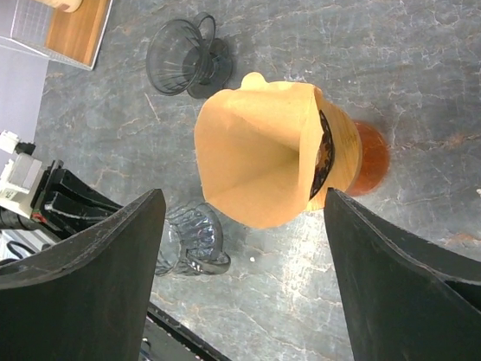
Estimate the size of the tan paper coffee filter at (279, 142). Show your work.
Physical size ≈ 13.0 cm
Opposite edges: (200, 176), (345, 115)
Size in pixels = √((345 − 200)² + (176 − 115)²) = 157 px
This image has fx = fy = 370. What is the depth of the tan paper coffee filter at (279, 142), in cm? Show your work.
Distance from the camera = focal length × physical size / size in pixels = 370 × 13.0 / 157 = 30.6 cm
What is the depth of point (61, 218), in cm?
43.4
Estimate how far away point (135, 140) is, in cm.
66.3
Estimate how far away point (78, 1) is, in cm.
75.0
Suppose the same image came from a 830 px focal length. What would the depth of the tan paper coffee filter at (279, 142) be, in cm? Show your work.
Distance from the camera = focal length × physical size / size in pixels = 830 × 13.0 / 157 = 68.7 cm
